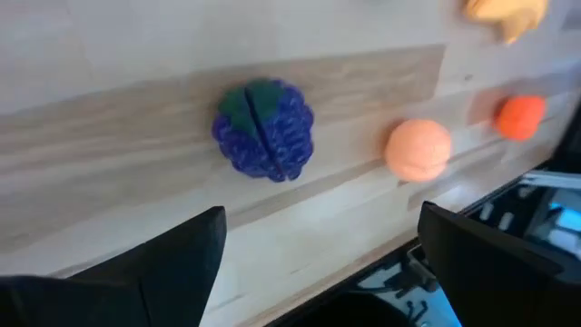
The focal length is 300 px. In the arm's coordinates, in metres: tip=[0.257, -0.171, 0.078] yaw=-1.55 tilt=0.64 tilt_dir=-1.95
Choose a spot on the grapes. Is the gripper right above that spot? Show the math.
Grapes: at (264, 130)
Spot straight below the gripper: (264, 167)
Gap right in the picture ≈ 0.001 m
Gap up in the picture ≈ 0.019 m
Picture right, in the arm's axes = (cos(yaw), sin(yaw)) = (cos(-1.55), sin(-1.55)) = (0.021, -1.000)
Picture up, in the arm's axes = (-sin(yaw), cos(yaw)) = (1.000, 0.021)
Move = gap right × picture right + gap up × picture up = 0.001 × (0.021, -1.000) + 0.019 × (1.000, 0.021) = (0.019, -0.001) m
New position = tip + move = (0.257, -0.171) + (0.019, -0.001) = (0.276, -0.172) m
Distance to move = √(0.019² + (-0.001)²) = 0.019 m
Lined up (within 0.02 m)? 0.019 < 0.02, so yes
